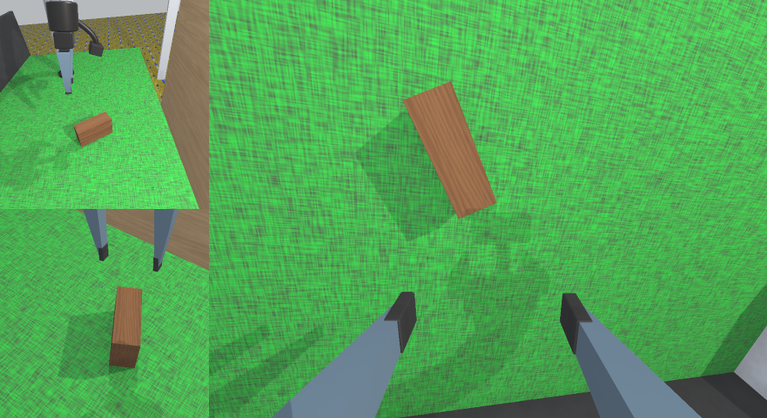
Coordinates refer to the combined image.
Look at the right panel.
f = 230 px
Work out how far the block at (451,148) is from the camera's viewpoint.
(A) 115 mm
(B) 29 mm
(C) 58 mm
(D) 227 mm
(D)
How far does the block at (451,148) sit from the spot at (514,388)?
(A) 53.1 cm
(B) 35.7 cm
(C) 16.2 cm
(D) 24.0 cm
(A)
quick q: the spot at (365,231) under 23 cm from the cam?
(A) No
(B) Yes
(A)
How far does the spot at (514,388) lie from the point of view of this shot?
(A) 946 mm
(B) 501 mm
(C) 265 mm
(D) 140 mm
(B)
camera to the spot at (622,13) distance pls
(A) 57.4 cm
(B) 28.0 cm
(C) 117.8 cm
(B)
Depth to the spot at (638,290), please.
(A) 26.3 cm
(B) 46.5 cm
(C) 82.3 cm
(B)
